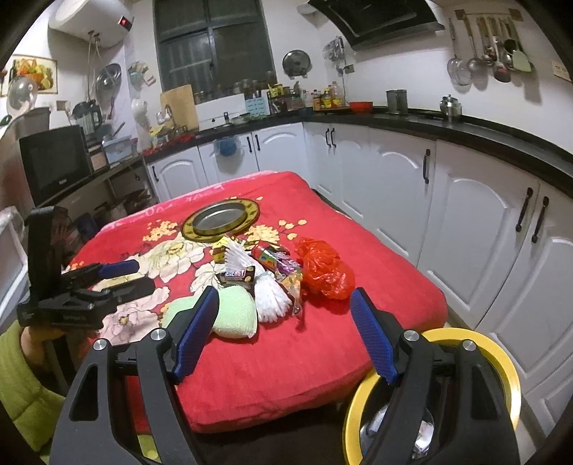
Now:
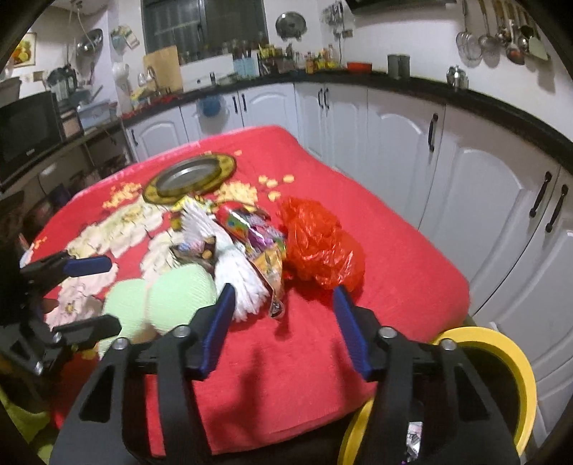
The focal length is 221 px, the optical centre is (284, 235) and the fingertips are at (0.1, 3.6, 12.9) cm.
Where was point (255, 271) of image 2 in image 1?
[282, 288]
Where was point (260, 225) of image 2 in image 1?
[283, 258]
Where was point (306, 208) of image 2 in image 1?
[315, 246]
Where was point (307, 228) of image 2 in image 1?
[315, 260]
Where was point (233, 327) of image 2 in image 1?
[266, 326]
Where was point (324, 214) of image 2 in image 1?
[328, 250]
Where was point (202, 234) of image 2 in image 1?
[242, 265]
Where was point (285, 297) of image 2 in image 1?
[302, 305]
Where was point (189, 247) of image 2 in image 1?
[233, 274]
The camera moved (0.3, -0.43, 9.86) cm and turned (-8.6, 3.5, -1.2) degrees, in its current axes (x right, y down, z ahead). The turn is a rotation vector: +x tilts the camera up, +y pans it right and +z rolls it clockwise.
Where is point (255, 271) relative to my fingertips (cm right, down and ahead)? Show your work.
Match in image 1: (282, 288)
Lens distortion: too large to triangulate
Depth ≈ 18.5 cm
Right of the camera = (x - centre x) · depth / focal length = (255 - 284) · 18.5 / 221 = -2.4 cm
Down from the camera = (y - centre y) · depth / focal length = (271 - 235) · 18.5 / 221 = 3.0 cm
Offset = (right, down, depth) - fingertips = (-2.4, 3.0, 18.5) - (0.1, 3.6, 12.9) = (-2.5, -0.6, 5.6) cm
If I closed now, would that point be between the fingertips? no
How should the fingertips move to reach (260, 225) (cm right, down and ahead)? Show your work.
Match in image 1: (283, 258)
Lens distortion: small
Without the rotation = (283, 258) rotated by (8.6, -3.5, 1.2) degrees = (269, 225)
Shift in x = 269 - 260 = 9 px, too small to triangulate
Depth ≈ 21.6 cm
Right of the camera = (x - centre x) · depth / focal length = (260 - 284) · 21.6 / 221 = -2.3 cm
Down from the camera = (y - centre y) · depth / focal length = (225 - 235) · 21.6 / 221 = -1.0 cm
Offset = (right, down, depth) - fingertips = (-2.3, -1.0, 21.6) - (0.1, 3.6, 12.9) = (-2.4, -4.6, 8.7) cm
If I closed now, would that point be between the fingertips? no
